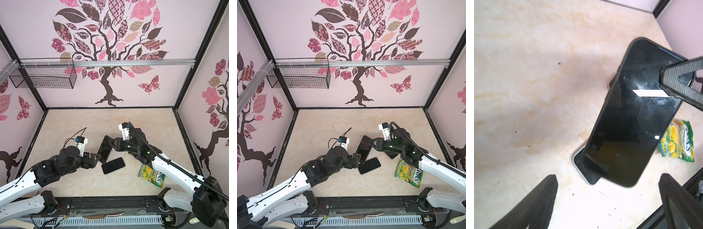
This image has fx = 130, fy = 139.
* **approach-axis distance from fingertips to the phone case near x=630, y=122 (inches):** 2.3
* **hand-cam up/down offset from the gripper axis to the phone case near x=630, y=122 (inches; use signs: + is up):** +0.5
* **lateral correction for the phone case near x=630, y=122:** right
